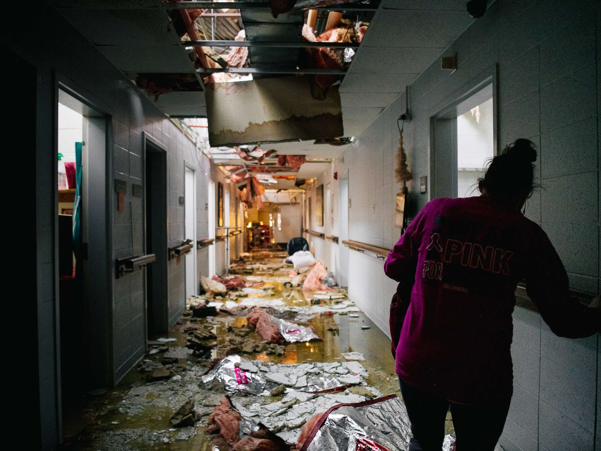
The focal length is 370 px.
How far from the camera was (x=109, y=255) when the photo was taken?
3124mm

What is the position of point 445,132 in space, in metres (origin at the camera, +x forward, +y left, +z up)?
(3.29, -1.31, 0.83)

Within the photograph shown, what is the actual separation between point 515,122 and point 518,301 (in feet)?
3.33

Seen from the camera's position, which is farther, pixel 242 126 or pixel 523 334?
pixel 242 126

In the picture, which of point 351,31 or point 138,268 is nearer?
point 351,31

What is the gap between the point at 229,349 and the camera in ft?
13.2

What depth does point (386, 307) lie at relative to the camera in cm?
462

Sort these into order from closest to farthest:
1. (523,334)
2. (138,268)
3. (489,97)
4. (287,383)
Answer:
(523,334) < (489,97) < (287,383) < (138,268)

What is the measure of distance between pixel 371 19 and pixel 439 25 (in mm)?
487

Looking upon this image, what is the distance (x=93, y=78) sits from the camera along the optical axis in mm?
2864

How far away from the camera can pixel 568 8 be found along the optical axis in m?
1.67

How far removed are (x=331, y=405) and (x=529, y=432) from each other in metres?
1.30

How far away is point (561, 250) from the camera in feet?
5.82

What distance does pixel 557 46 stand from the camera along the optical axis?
174cm

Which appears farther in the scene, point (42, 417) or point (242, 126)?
point (242, 126)

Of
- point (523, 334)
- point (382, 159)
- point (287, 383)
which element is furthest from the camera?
point (382, 159)

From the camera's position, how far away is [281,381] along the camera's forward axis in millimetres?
3222

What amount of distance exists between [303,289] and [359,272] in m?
1.99

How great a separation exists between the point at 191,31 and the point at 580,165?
2.76 m

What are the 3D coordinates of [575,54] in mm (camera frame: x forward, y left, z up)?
(1638, -1237, 769)

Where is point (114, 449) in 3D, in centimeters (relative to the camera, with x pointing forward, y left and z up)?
(229, 116, -140)

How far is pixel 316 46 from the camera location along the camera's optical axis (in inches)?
113

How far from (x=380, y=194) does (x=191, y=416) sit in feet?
11.0
